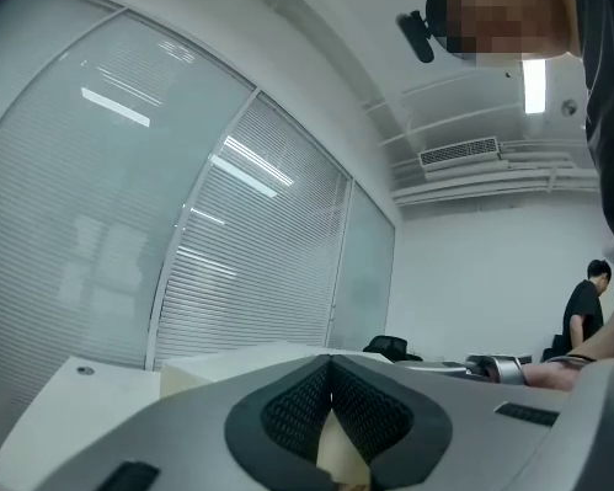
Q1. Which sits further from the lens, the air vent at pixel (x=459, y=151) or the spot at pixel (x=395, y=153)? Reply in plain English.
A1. From the camera's viewpoint, the farther of the spot at pixel (x=395, y=153) and the air vent at pixel (x=459, y=151) is the spot at pixel (x=395, y=153).

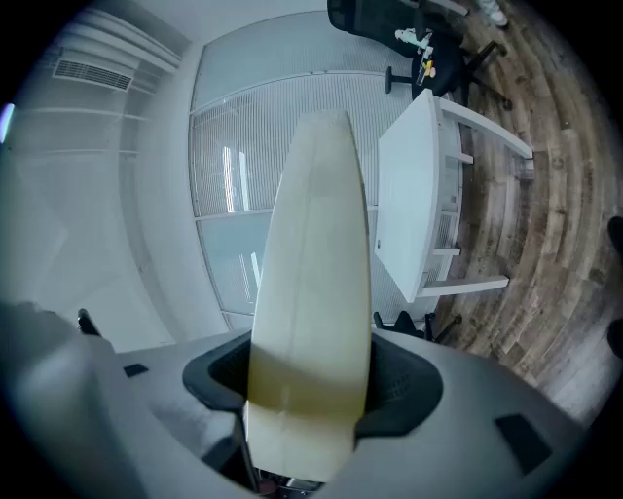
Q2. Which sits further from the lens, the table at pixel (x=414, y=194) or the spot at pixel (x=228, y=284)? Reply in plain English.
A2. From the camera's viewpoint, the farther of the spot at pixel (x=228, y=284) and the table at pixel (x=414, y=194) is the spot at pixel (x=228, y=284).

